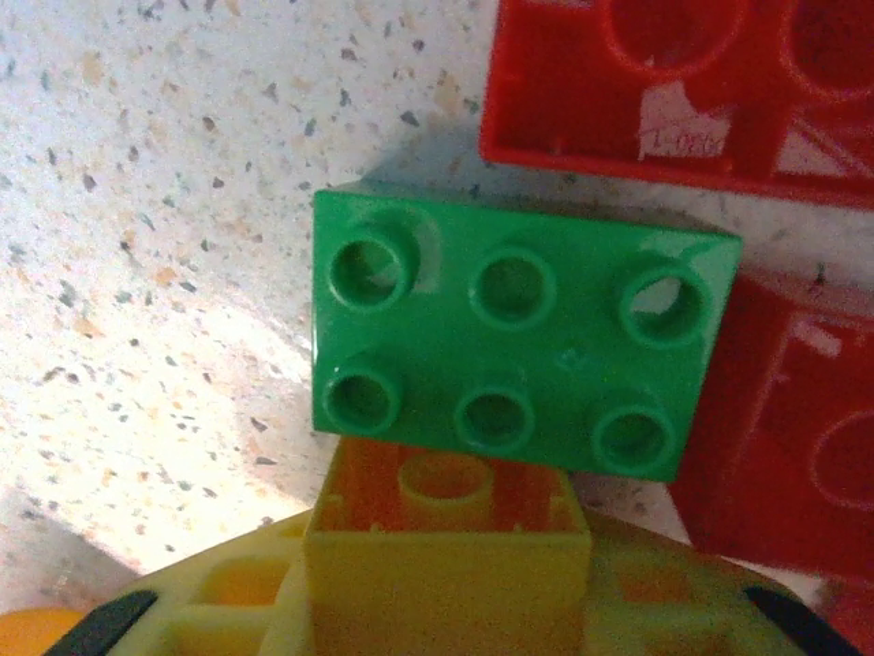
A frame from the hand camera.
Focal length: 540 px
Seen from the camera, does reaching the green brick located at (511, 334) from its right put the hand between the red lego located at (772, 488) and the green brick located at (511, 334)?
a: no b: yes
b

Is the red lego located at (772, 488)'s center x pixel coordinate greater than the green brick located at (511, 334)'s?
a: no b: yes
b

